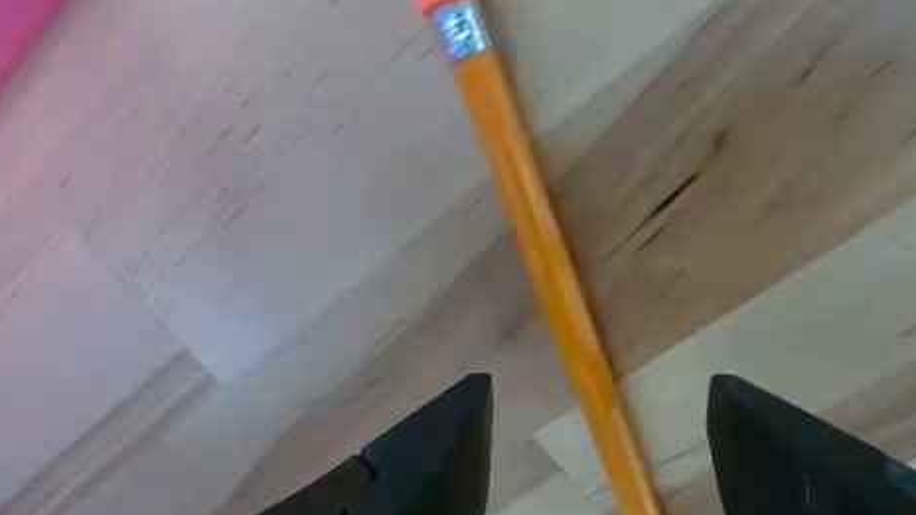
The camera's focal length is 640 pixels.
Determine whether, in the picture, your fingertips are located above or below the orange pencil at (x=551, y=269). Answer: Below
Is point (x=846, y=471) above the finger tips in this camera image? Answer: No
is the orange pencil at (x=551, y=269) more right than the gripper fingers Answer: No
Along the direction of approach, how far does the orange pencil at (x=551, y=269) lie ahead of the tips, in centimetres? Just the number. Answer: 1.0
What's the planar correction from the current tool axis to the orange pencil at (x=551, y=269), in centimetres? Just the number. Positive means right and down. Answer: (-1.0, -2.2)
